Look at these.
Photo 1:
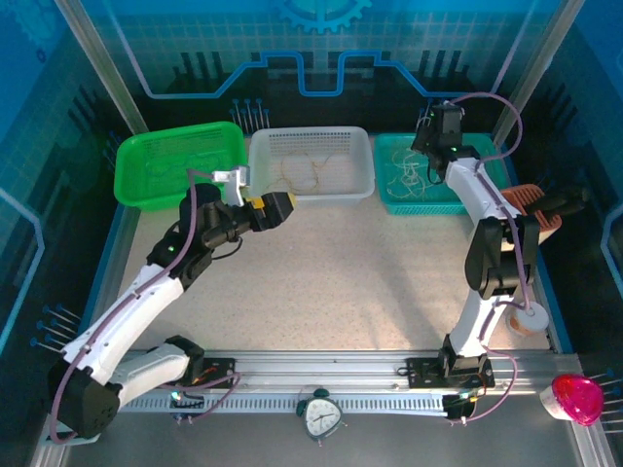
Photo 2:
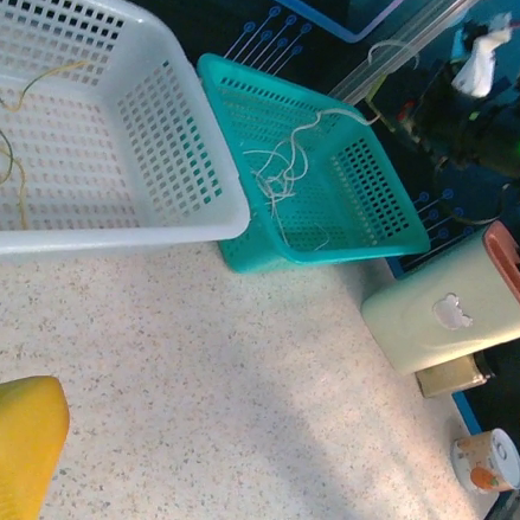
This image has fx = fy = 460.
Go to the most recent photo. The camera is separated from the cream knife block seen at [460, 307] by 22.4in.
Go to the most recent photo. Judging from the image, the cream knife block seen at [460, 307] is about 8.0in long.
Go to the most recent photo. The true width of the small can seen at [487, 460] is 3.7in.
